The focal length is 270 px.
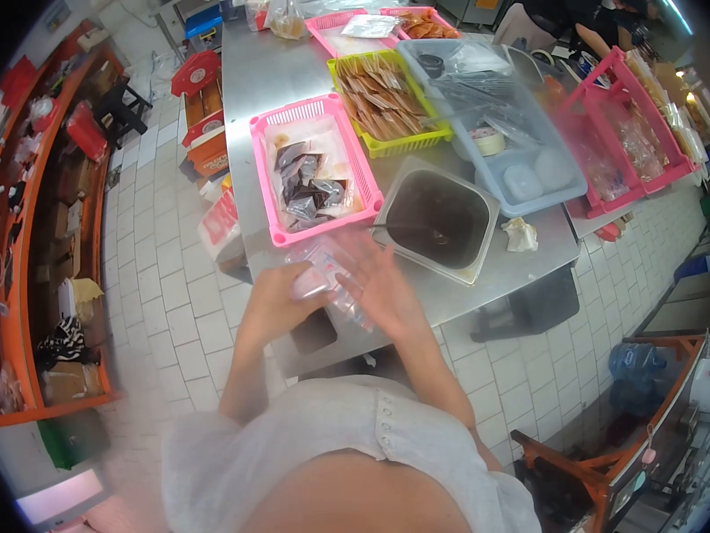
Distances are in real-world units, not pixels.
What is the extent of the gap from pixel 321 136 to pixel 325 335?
0.40m

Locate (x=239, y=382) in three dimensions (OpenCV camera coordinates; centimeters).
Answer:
(-13.2, 13.0, 27.0)

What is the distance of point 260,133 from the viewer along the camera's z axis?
0.49 m

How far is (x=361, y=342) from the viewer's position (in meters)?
0.47

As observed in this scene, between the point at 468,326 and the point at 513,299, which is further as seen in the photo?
the point at 468,326

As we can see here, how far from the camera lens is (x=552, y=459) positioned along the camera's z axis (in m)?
0.71

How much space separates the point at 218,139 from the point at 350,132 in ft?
1.55

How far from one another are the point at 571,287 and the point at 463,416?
80.1cm

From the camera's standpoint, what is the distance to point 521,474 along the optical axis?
98.9cm

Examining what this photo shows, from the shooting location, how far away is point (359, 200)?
0.49m

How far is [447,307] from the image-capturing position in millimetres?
470

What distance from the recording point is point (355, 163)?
506 millimetres

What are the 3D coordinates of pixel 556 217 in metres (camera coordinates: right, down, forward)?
(0.462, -0.117, 0.498)

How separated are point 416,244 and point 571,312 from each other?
0.77 m

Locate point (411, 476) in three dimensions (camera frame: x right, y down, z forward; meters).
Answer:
(0.044, 0.168, 0.168)

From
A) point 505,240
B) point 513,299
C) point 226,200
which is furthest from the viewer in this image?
point 513,299

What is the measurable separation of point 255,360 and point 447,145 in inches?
21.51

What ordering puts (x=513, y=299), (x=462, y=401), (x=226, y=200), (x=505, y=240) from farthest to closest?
(x=513, y=299) → (x=226, y=200) → (x=505, y=240) → (x=462, y=401)

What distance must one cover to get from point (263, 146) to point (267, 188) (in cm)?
10.5

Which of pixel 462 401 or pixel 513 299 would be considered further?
pixel 513 299

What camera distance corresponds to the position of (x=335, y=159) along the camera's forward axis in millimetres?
520

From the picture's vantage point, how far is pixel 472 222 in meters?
0.44
